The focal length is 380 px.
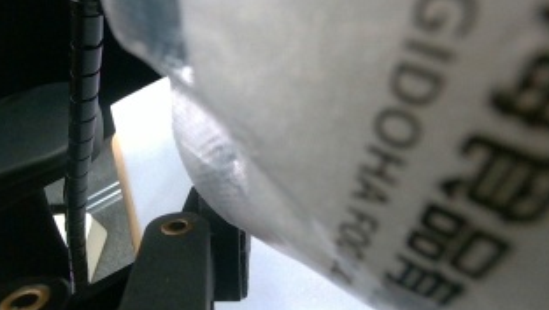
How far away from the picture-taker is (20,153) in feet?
0.72

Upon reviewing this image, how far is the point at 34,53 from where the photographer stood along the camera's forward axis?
0.909 feet

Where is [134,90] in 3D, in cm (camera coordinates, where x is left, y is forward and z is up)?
(14.5, 39.0, 6.7)

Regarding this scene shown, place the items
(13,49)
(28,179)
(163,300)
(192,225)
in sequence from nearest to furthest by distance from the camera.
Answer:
1. (163,300)
2. (192,225)
3. (28,179)
4. (13,49)

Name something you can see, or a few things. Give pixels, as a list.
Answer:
- pouch (427,112)

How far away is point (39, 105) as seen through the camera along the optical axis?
0.828 feet

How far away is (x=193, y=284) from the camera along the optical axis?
6.8 cm

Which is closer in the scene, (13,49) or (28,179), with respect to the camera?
(28,179)

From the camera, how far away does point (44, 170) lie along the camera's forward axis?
219mm

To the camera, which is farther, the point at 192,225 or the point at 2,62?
the point at 2,62

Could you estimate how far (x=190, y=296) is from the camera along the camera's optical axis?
0.215 feet

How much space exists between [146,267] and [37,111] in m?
0.23

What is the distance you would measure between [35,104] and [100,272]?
1127 millimetres

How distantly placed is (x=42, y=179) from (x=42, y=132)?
0.098 feet

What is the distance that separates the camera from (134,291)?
0.214ft

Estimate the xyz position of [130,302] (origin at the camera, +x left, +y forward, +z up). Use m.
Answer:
(0.024, 0.063, -0.024)

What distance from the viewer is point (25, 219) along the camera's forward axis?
27.9cm

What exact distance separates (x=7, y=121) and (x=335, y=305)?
233 millimetres
